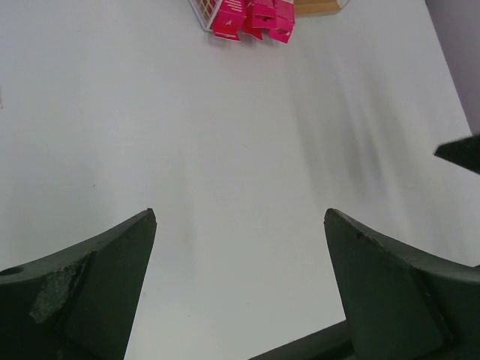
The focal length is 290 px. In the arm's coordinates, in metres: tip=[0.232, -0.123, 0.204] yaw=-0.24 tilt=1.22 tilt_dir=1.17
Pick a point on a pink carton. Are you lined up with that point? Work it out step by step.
Pink carton: pixel (229, 20)
Where the gripper would land if it went straight down: (167, 248)
Gap right in the picture ≈ 0.052 m
Gap up in the picture ≈ 0.299 m
Picture right, in the arm's axes = (cos(yaw), sin(yaw)) = (cos(-0.24), sin(-0.24)) = (0.971, -0.238)
Picture up, in the arm's axes = (-sin(yaw), cos(yaw)) = (0.238, 0.971)
Move = gap right · picture right + gap up · picture up = 0.052 · (0.971, -0.238) + 0.299 · (0.238, 0.971) = (0.122, 0.278) m
Goal = tip + move = (0.232, -0.123) + (0.122, 0.278) = (0.354, 0.155) m
Distance to move = √(0.122² + 0.278²) = 0.304 m
Lined up (within 0.02 m)? 0.304 ≥ 0.02, so no
